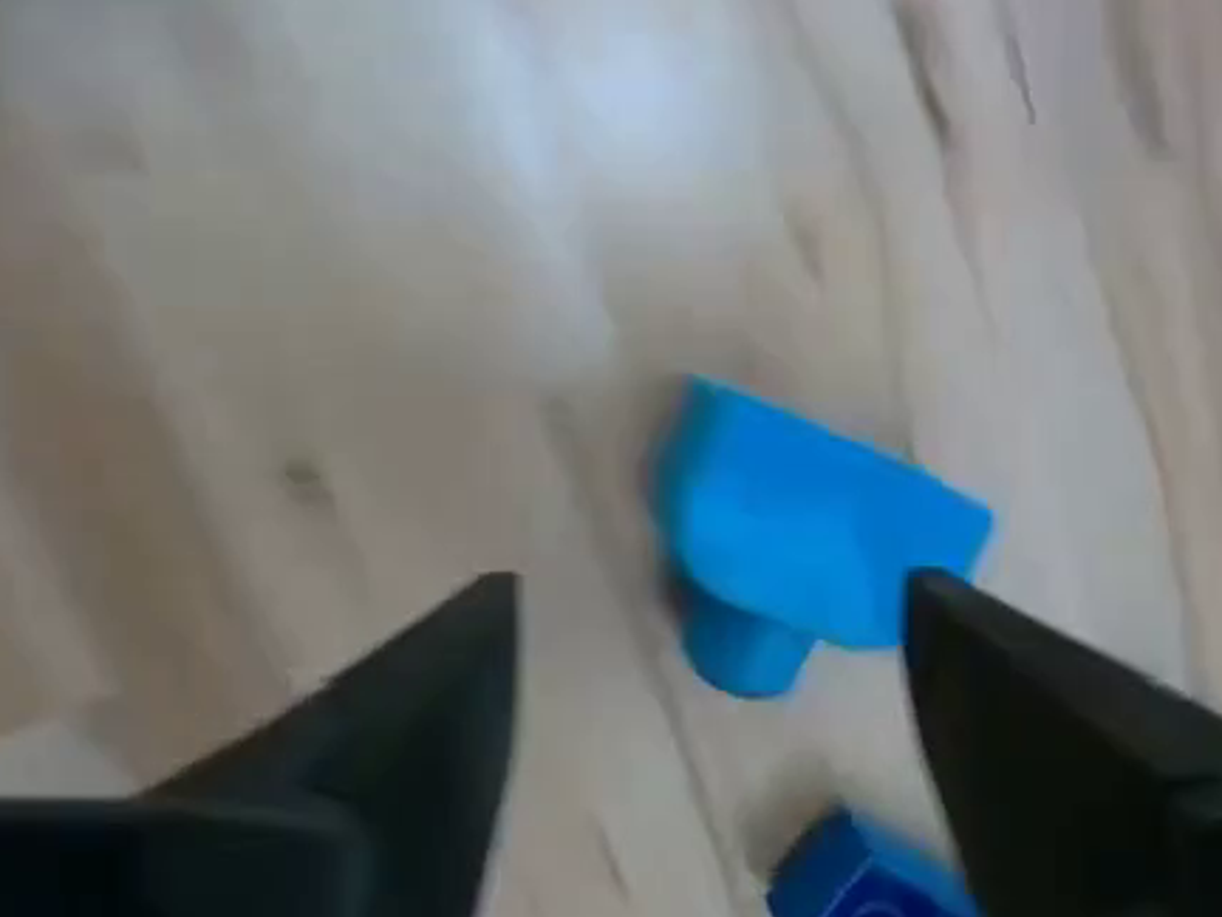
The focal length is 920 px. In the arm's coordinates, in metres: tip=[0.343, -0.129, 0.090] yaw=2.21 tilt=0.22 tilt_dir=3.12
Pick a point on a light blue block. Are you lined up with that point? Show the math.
Light blue block: pixel (818, 536)
Going straight down, the gripper lands at: (608, 466)
Gap right in the picture ≈ 0.040 m
Gap up in the picture ≈ -0.011 m
Picture right, in the arm's axes = (cos(yaw), sin(yaw)) = (cos(2.21), sin(2.21)) = (-0.597, 0.803)
Picture up, in the arm's axes = (-sin(yaw), cos(yaw)) = (-0.803, -0.597)
Move = gap right × picture right + gap up × picture up = 0.040 × (-0.597, 0.803) + (-0.011) × (-0.803, -0.597) = (-0.015, 0.039) m
Goal = tip + move = (0.343, -0.129) + (-0.015, 0.039) = (0.328, -0.090) m
Length of the move = √((-0.015)² + 0.039²) = 0.042 m
Lined up (within 0.02 m)? 0.042 ≥ 0.02, so no
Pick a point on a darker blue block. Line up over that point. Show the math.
Darker blue block: pixel (886, 904)
Going straight down, the gripper lands at: (608, 466)
Gap right in the picture ≈ 0.064 m
Gap up in the picture ≈ -0.103 m
Picture right, in the arm's axes = (cos(yaw), sin(yaw)) = (cos(2.21), sin(2.21)) = (-0.597, 0.803)
Picture up, in the arm's axes = (-sin(yaw), cos(yaw)) = (-0.803, -0.597)
Move = gap right × picture right + gap up × picture up = 0.064 × (-0.597, 0.803) + (-0.103) × (-0.803, -0.597) = (0.045, 0.113) m
Goal = tip + move = (0.343, -0.129) + (0.045, 0.113) = (0.388, -0.016) m
Length of the move = √(0.045² + 0.113²) = 0.122 m
Lined up before moving (within 0.02 m)? 0.122 ≥ 0.02, so no
